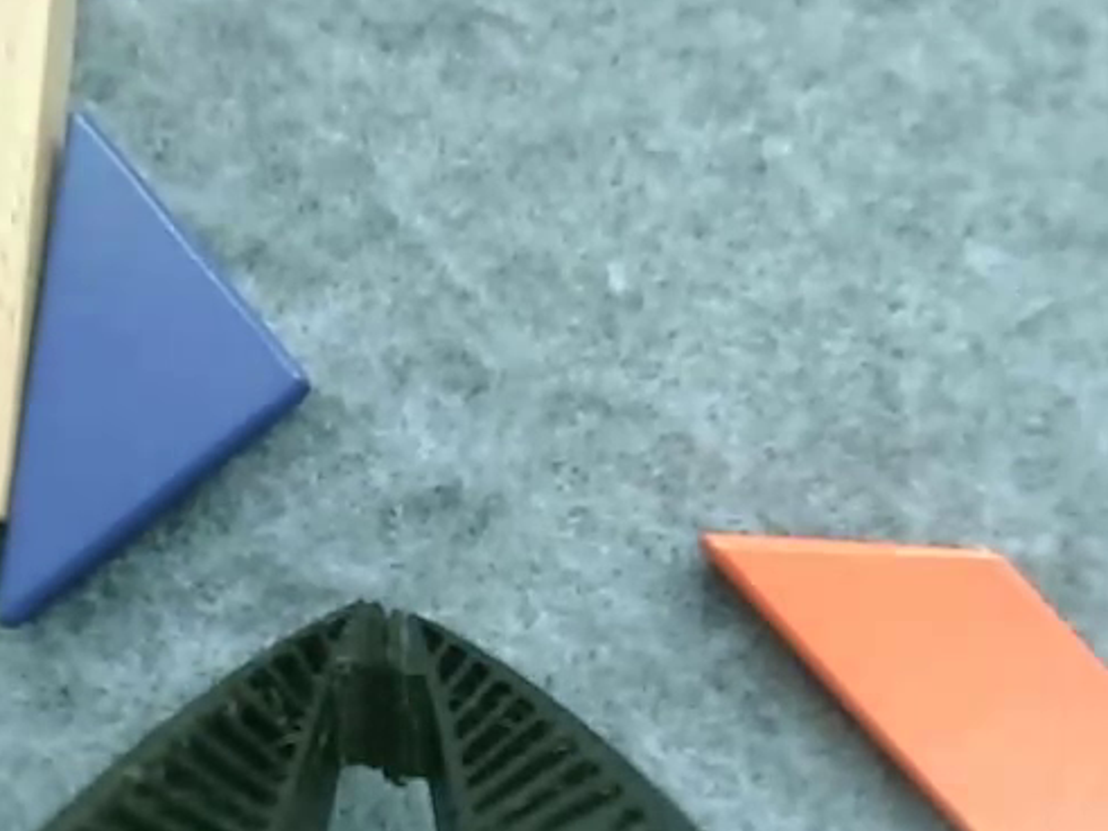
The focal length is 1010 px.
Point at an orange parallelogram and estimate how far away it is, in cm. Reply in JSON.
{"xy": [957, 678], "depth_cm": 12.4}
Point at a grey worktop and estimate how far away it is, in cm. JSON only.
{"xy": [653, 170], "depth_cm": 14.1}
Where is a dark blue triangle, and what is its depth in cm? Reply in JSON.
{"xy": [122, 373], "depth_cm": 12.6}
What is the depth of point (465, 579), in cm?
13.3
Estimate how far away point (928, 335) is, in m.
0.14
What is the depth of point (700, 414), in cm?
13.6
